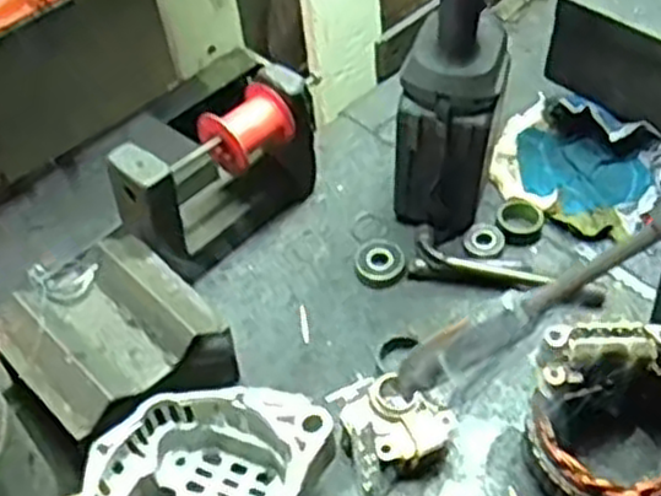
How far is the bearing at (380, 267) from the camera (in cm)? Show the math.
Opposite edges: (354, 264), (406, 264)
Actual span ≈ 4.3 cm
Apparent span = 406 - 354 = 52 px
Focal length ≈ 870 px
Distance = focal length × actual span / apparent span = 870 × 4.3 / 52 = 71.9 cm
